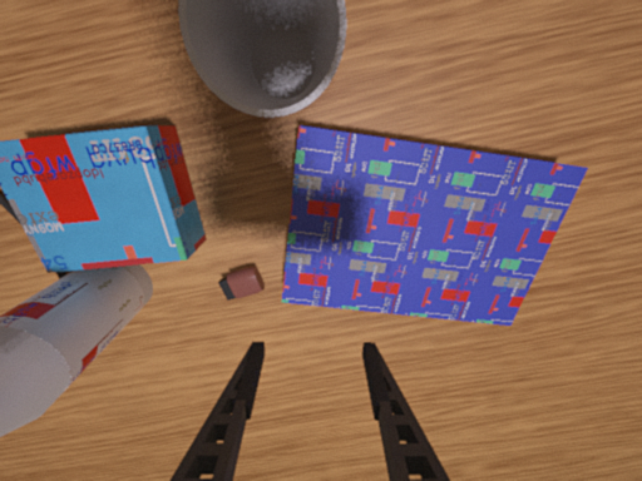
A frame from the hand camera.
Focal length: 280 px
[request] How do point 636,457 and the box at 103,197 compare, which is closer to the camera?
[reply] The box at 103,197
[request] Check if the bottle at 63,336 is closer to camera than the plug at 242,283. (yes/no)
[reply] Yes
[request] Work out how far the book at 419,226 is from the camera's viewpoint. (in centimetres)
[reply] 21.4 centimetres
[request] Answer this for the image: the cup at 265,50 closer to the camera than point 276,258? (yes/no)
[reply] Yes
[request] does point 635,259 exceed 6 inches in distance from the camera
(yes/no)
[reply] Yes
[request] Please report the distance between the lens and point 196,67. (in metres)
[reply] 0.124 metres
